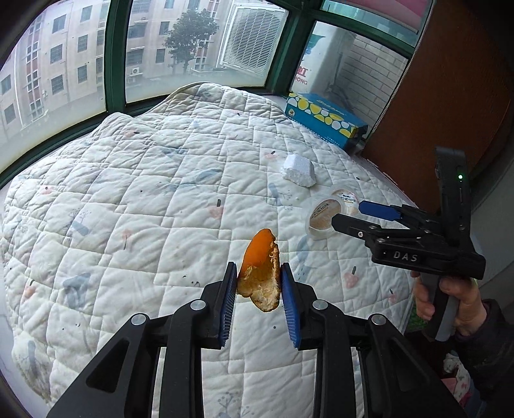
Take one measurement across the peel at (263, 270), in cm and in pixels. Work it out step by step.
Physical size ≈ 2.2 cm
Edges: (240, 267), (279, 272)
Apparent size = √((279 − 240)² + (272 − 267)²) = 39 px
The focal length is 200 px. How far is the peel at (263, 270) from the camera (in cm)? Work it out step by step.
Depth = focal length × physical size / apparent size = 200 × 2.2 / 39 = 11.3 cm
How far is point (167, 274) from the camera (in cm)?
19.6
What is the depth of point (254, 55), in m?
0.55
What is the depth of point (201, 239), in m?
0.23
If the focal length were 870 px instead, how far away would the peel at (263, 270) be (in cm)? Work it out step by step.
Depth = focal length × physical size / apparent size = 870 × 2.2 / 39 = 49.1 cm
